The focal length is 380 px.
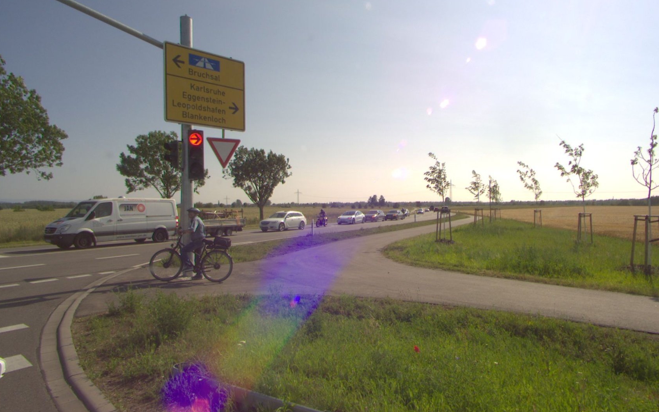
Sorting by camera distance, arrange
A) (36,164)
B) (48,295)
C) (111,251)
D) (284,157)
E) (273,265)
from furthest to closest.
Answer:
(284,157), (36,164), (111,251), (273,265), (48,295)

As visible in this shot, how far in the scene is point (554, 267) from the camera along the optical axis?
419 inches

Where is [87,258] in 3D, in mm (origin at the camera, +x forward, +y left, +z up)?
(13207, 8135, -1715)

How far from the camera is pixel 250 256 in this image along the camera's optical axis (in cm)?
1371

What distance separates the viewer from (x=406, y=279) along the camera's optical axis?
9835mm

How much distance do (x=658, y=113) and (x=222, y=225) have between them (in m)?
21.8

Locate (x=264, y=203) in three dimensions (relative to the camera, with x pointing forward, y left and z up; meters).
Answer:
(52.00, 8.64, 0.28)

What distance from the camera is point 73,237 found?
17327 mm

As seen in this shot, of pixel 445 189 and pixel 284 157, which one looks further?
pixel 284 157

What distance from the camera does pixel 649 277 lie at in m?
10.9

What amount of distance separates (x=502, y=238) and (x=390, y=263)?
14.8m

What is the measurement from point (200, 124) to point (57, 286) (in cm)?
449

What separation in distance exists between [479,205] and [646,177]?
67.0 ft

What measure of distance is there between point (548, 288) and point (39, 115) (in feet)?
109

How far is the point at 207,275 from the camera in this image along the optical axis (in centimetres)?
887

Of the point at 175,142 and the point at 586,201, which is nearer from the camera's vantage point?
the point at 586,201

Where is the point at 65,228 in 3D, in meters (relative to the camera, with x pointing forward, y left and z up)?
(17.27, 11.55, -0.95)

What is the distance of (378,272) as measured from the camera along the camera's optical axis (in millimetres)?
10923

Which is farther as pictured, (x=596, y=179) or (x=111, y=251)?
(x=596, y=179)

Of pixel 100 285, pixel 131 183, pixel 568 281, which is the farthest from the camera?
pixel 131 183

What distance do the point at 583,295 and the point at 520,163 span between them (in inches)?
1241

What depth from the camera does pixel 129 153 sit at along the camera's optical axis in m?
36.4

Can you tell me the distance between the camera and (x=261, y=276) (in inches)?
394
